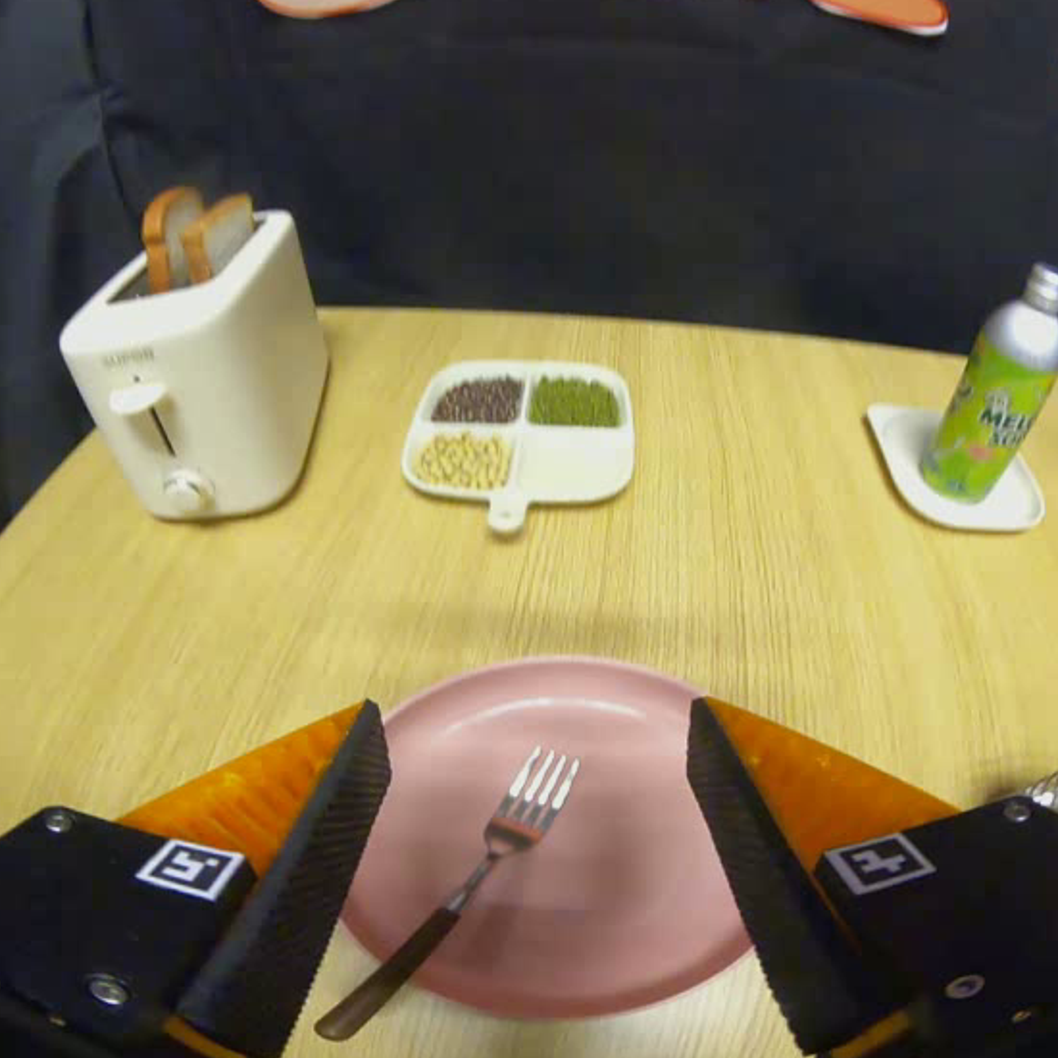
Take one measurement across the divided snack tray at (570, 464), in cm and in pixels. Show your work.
True size ≈ 16.4 cm
Edge pixels: (403, 447), (633, 447)
Size in the image = 633 - 403 = 230 px
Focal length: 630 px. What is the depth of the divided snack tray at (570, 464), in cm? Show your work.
Distance from the camera = focal length · true size / size in the image = 630 · 16.4 / 230 = 44.9 cm
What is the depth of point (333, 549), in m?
0.380
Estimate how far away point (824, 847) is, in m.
0.072
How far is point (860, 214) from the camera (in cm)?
54.1
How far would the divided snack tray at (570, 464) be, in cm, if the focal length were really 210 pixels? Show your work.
Distance from the camera = focal length · true size / size in the image = 210 · 16.4 / 230 = 15.0 cm
